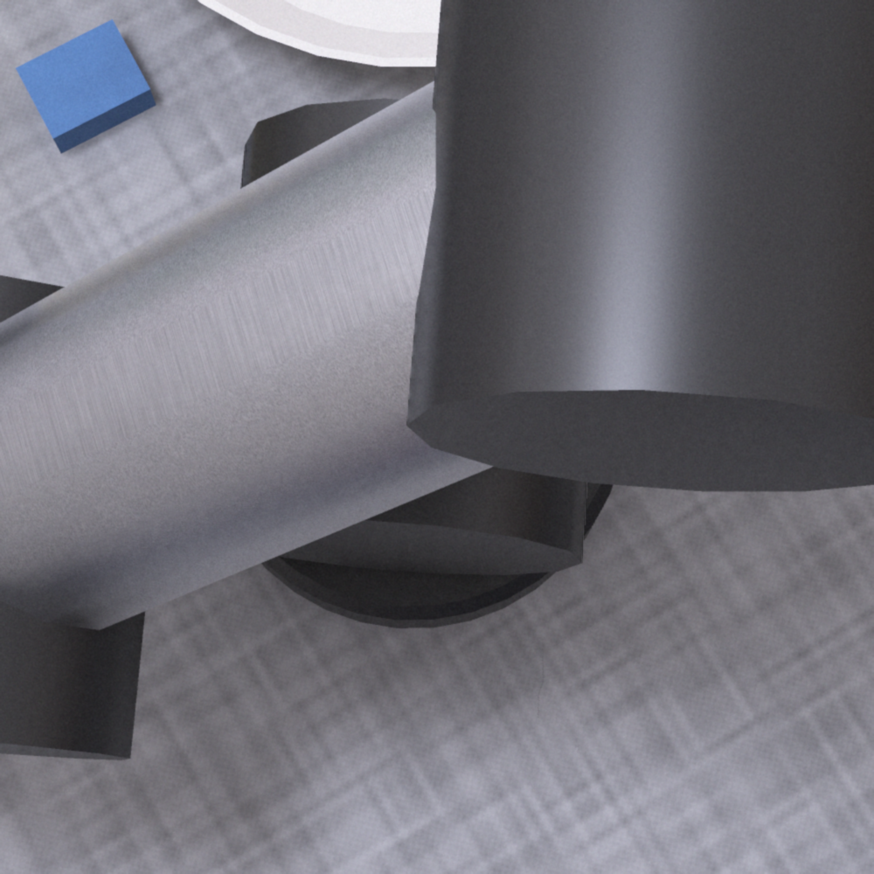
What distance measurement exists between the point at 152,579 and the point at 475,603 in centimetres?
19.4

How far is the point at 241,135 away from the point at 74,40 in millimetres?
64

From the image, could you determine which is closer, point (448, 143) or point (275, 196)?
point (448, 143)

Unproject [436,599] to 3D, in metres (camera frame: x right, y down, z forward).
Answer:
(0.000, 0.051, 0.699)

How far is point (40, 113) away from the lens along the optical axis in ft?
2.45

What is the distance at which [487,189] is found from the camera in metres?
0.42

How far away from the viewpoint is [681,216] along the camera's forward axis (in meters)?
0.40

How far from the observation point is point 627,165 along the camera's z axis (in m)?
0.40

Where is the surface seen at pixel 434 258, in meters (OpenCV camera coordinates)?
(0.000, -0.035, 0.433)

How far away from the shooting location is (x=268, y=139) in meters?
0.62

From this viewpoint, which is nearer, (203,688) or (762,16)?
(762,16)

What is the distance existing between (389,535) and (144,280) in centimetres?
13.0

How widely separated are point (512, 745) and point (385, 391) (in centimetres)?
29.1

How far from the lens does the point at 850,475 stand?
0.46m

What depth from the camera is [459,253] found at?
1.378ft

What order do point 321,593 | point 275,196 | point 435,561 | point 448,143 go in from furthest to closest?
point 321,593 → point 435,561 → point 275,196 → point 448,143

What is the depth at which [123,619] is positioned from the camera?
0.55m
